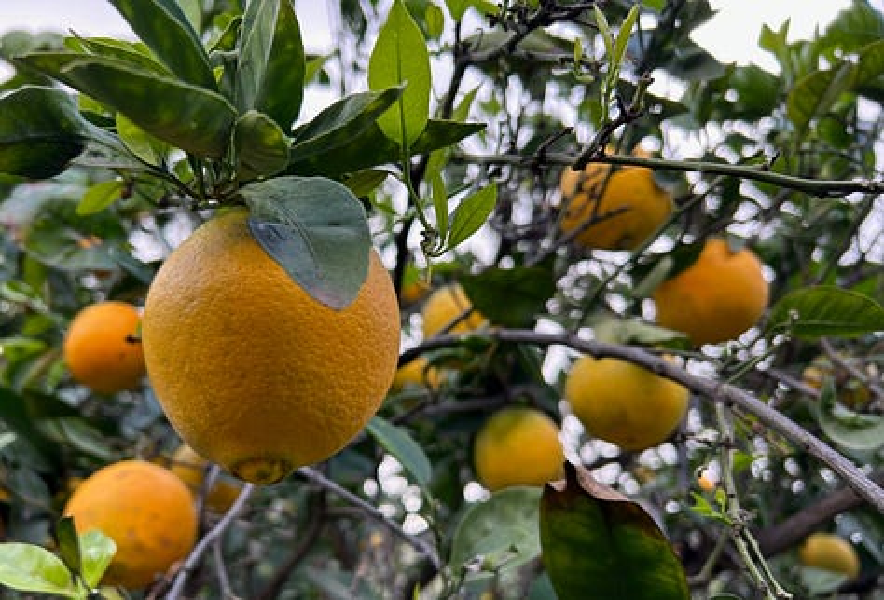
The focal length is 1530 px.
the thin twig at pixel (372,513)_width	4 millimetres
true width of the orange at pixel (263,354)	79 millimetres
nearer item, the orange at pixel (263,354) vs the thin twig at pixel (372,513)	the orange
